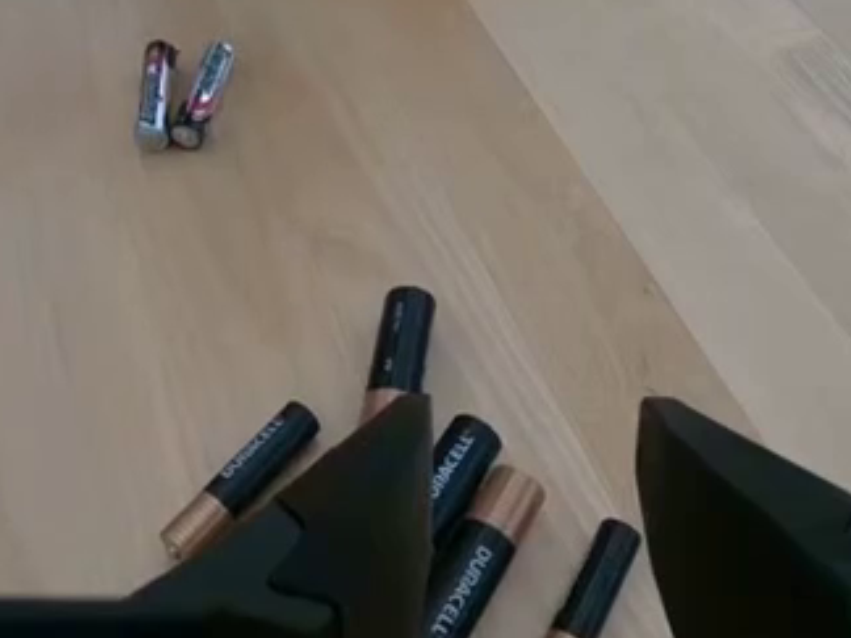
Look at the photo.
Question: If the dark-and-copper AA battery at <468, 571>'s image x-coordinate (increasing rightward) were mistakenly reported using the black-and-copper battery at <287, 431>'s, would the value be too small or too large?
Answer: too small

Question: To grab the dark-and-copper AA battery at <468, 571> from the side while staying clear of the black-and-copper battery at <287, 431>, approach from its right or left side, camera's view?
Answer: right

